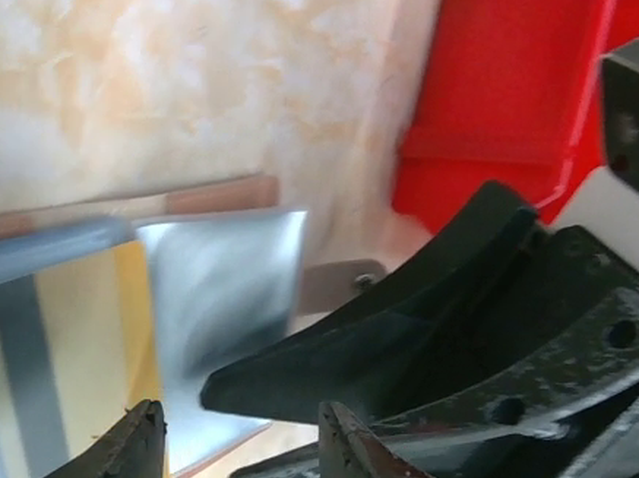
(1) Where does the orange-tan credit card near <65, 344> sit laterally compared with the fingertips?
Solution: 4.5 centimeters to the left
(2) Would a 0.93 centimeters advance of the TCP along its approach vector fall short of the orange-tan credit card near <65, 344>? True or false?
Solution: true
